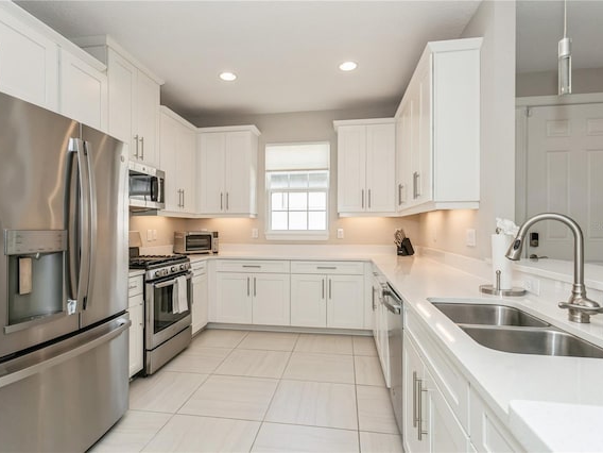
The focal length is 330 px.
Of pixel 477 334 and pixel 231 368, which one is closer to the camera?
pixel 477 334

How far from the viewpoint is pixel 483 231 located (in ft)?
7.34

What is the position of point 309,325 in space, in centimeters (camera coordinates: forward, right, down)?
(376, 9, 114)

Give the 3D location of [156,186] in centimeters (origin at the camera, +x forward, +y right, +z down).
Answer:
(298, -134, -37)

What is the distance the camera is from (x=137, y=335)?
252cm

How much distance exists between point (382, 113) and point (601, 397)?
13.0 ft

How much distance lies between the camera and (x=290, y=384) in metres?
2.56

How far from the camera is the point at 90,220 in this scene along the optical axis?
5.64 ft

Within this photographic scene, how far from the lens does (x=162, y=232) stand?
12.9 ft

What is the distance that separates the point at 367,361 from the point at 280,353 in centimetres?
83

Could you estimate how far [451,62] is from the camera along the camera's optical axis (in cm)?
229

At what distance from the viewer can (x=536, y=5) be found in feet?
7.60

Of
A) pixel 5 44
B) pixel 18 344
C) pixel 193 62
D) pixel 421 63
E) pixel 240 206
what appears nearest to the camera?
pixel 18 344

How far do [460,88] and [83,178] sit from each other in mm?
2414

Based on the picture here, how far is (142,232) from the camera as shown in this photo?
3.49 m

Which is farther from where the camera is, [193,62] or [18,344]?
[193,62]

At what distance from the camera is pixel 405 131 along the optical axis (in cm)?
321

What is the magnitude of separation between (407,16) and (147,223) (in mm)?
3132

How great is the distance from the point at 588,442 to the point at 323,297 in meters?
3.29

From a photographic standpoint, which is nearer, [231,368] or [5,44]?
[5,44]

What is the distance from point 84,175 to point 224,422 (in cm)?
168

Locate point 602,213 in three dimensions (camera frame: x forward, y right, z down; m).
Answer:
(2.98, 2.67, -0.12)

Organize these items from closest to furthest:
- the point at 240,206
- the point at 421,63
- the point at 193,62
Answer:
the point at 421,63, the point at 193,62, the point at 240,206
